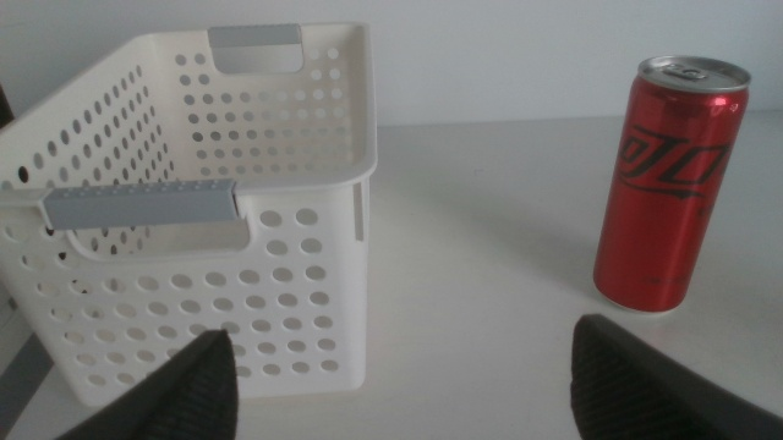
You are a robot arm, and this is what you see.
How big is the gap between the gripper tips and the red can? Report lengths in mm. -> 226 millimeters
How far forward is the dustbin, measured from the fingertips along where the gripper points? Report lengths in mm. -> 112 millimeters
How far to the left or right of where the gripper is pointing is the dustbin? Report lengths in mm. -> left 84 millimeters
